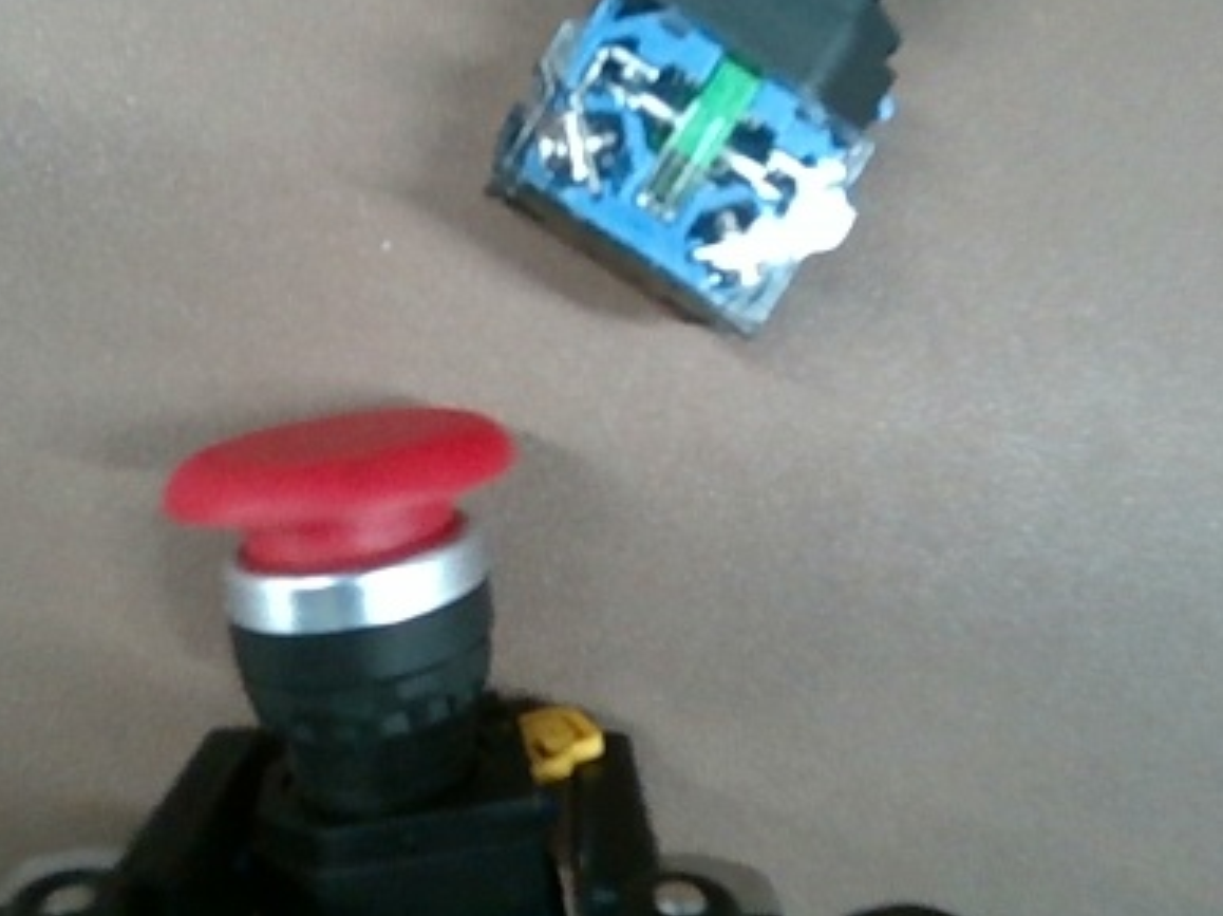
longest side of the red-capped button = 36 mm
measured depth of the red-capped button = 127 mm
